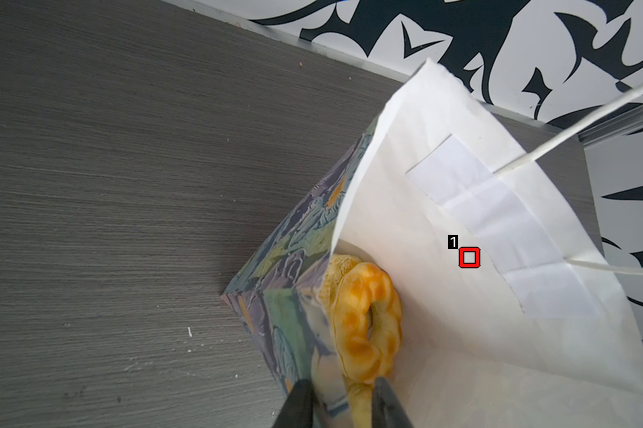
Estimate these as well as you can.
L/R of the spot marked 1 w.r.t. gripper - Right
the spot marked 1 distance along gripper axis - 9.1 cm
